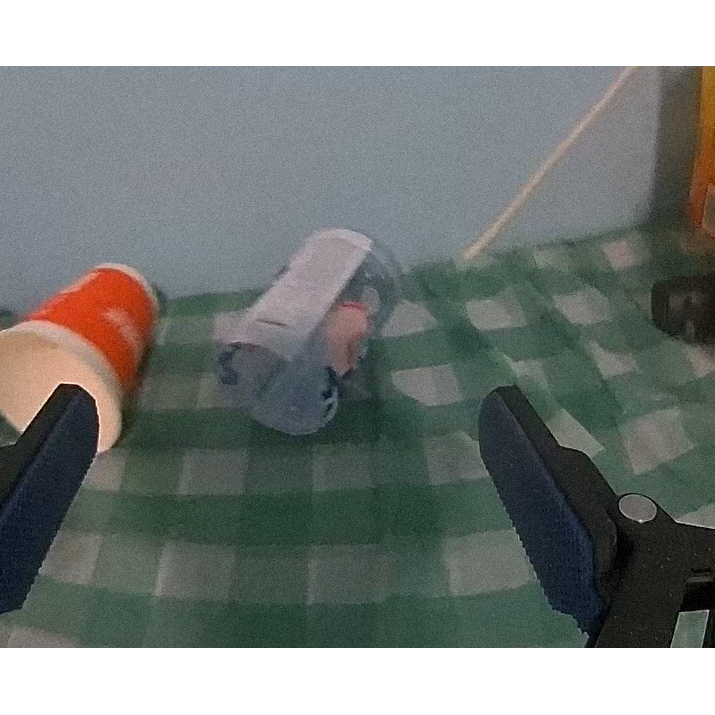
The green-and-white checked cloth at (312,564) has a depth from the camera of two hundred thirty-eight millimetres.
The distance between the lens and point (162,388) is three hundred twenty-nine millimetres.
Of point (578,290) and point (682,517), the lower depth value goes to point (682,517).
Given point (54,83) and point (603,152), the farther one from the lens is point (603,152).
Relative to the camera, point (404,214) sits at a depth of three hundred seventy-two millimetres.
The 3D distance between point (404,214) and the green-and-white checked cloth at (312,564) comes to two hundred thirty-nine millimetres.
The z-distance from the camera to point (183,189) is three hundred forty-eight millimetres.
